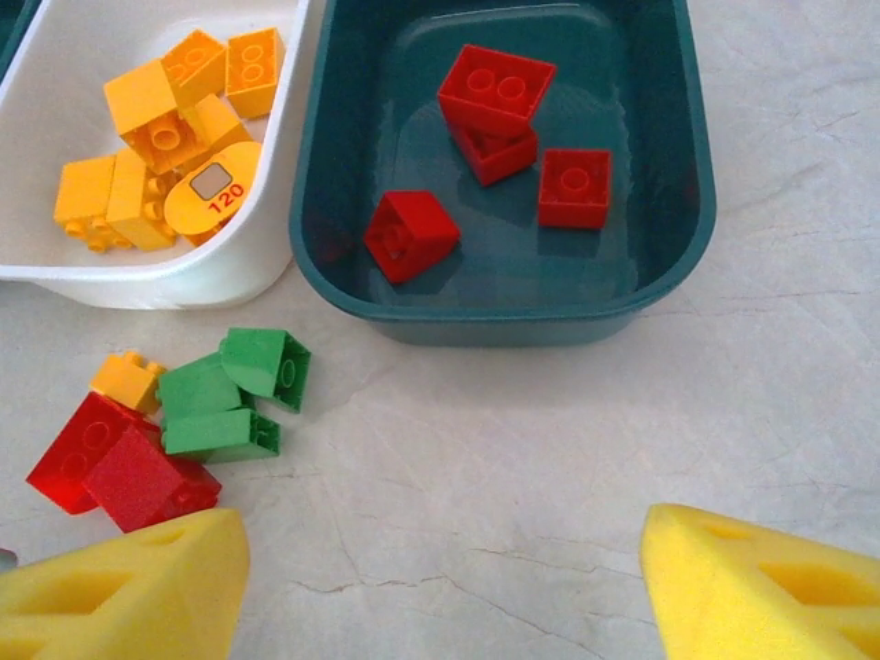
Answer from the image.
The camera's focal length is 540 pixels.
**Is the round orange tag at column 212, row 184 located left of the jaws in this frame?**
yes

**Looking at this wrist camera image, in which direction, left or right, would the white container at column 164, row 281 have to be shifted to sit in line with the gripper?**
right

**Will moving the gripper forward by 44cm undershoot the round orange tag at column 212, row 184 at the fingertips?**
no

